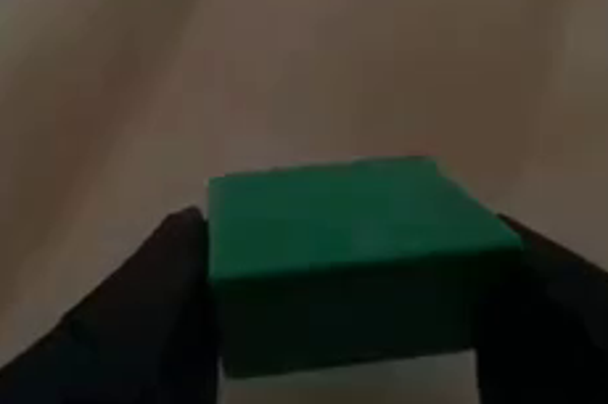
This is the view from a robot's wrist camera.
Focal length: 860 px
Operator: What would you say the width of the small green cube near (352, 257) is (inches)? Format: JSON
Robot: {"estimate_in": 1.3}
